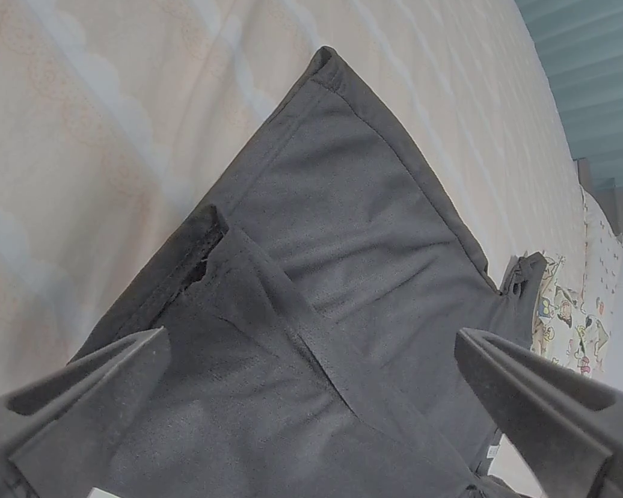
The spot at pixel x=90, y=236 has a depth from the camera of 12.0cm.
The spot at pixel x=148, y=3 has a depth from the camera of 12.2cm.
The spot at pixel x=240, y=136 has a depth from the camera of 16.2cm.
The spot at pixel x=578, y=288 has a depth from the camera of 94.6cm.
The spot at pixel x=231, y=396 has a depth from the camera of 15.6cm.
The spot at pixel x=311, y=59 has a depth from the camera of 19.2cm.
